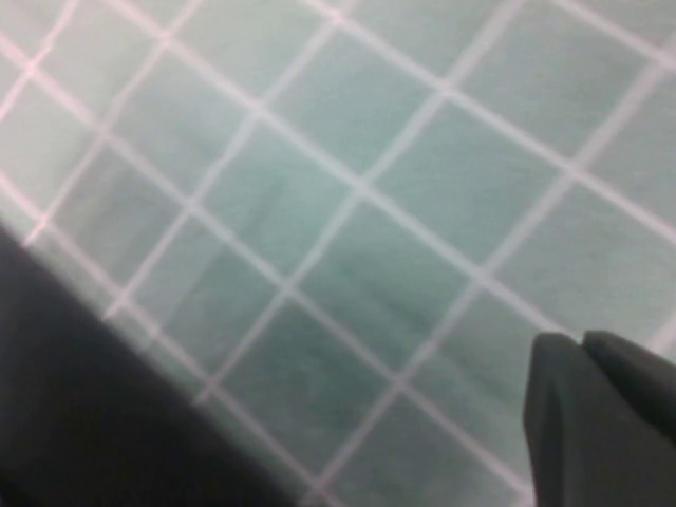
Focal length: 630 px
The distance from the camera to the case lid at column 96, row 424 comes out to 0.219 meters.
Checking pixel column 644, row 360 against pixel column 470, row 225, the one with less depth is pixel column 644, row 360.
In this image, the depth of pixel column 423, row 340 is roughly 0.190 meters.
The distance from the camera to pixel column 246, row 323 is 0.208 meters.
The 3D distance between the case lid at column 96, row 424 and pixel column 644, row 360 comes to 0.180 meters.
The distance from the camera to pixel column 499, row 440 is 0.180 meters.
